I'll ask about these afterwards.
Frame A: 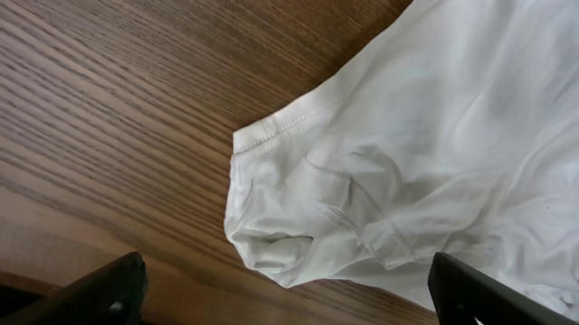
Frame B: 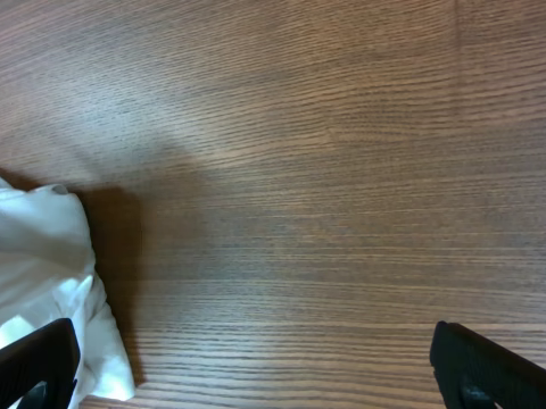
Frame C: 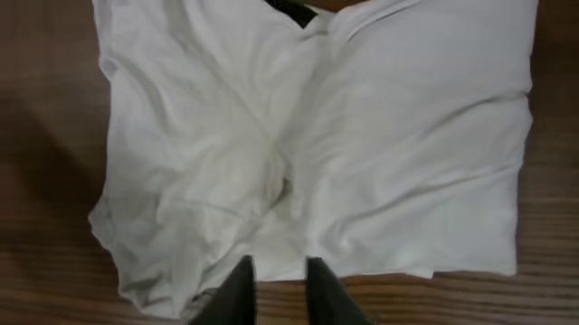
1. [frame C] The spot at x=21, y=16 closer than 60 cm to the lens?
Yes
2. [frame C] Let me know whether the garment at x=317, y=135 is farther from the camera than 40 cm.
No
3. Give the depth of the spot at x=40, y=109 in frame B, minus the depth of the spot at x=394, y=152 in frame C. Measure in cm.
10.6
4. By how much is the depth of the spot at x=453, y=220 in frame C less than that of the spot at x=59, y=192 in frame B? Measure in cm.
7.1
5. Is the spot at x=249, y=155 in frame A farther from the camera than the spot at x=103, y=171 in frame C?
No
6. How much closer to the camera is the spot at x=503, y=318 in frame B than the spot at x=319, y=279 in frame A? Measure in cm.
3.7
